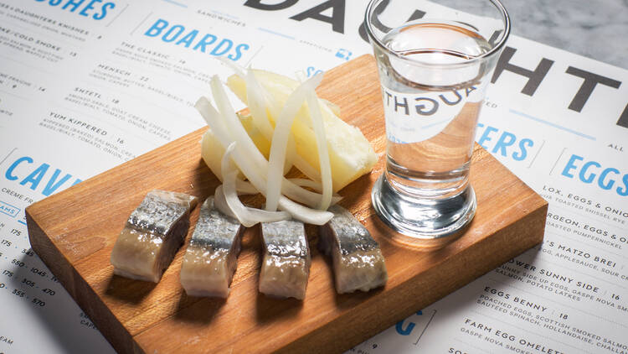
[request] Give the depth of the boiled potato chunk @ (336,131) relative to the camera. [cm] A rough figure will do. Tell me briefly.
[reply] In camera coordinates, the boiled potato chunk @ (336,131) has a depth of 43 centimeters.
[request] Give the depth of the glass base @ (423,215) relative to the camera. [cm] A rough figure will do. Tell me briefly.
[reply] In camera coordinates, the glass base @ (423,215) has a depth of 42 centimeters.
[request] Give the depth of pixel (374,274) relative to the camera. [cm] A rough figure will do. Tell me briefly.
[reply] In camera coordinates, pixel (374,274) has a depth of 39 centimeters.
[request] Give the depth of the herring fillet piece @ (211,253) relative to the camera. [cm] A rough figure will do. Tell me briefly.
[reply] In camera coordinates, the herring fillet piece @ (211,253) has a depth of 39 centimeters.
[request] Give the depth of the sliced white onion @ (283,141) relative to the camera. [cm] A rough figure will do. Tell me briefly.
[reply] In camera coordinates, the sliced white onion @ (283,141) has a depth of 41 centimeters.
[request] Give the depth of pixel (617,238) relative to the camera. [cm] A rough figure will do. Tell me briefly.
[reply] In camera coordinates, pixel (617,238) has a depth of 44 centimeters.
